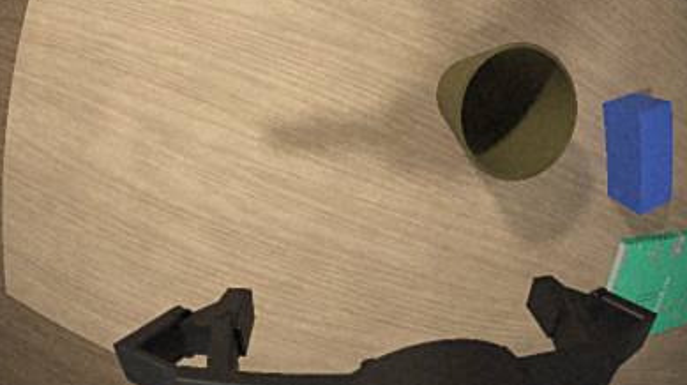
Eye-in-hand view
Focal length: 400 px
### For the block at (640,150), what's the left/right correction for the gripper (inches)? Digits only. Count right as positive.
9.4

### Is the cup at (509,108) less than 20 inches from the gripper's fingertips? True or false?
True

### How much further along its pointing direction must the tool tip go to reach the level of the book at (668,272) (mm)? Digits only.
169

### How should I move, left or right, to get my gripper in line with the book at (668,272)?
right

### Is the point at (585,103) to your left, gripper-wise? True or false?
False

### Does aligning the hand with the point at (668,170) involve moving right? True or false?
True

